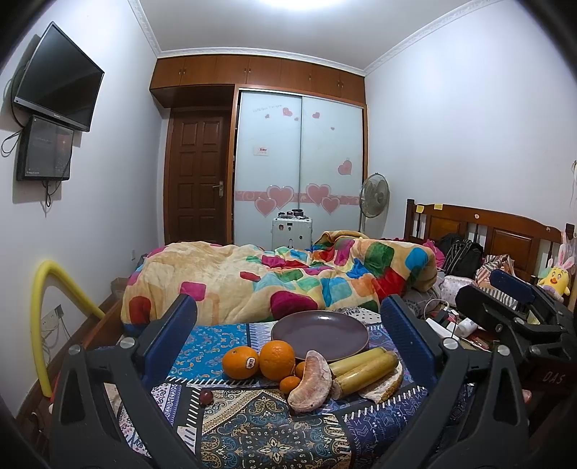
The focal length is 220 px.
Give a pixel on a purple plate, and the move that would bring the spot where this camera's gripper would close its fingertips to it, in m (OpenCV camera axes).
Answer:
(320, 334), offset (0.066, 0.179, 0.299)

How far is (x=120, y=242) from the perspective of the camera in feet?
5.089

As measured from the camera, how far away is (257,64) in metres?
1.931

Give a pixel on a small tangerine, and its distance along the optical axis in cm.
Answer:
(290, 384), 26.2 cm

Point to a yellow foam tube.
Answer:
[35, 324]

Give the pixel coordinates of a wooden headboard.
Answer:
[498, 231]

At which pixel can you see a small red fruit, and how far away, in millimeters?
[206, 396], 233 millimeters

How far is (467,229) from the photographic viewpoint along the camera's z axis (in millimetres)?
1151

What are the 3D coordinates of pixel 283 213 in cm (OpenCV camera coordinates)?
(-5.8, -17.9, 210.8)

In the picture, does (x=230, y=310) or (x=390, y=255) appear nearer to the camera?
(x=230, y=310)

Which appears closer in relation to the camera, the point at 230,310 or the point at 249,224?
the point at 230,310

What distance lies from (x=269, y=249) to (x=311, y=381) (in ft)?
6.866

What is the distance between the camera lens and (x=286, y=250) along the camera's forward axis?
132.3 cm

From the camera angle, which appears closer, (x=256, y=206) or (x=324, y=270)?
(x=324, y=270)

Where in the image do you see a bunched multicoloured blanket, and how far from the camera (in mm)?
(289, 277), 879 mm

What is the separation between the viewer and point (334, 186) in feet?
7.802

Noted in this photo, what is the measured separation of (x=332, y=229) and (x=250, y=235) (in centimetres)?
89.5

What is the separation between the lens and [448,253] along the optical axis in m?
1.095

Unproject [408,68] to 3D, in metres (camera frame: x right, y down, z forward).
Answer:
(1.149, -1.576, 1.460)

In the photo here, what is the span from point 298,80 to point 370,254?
7.001ft

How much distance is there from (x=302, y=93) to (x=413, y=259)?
7.023 ft

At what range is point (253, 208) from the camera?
2.253m

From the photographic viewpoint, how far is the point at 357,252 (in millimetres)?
1011
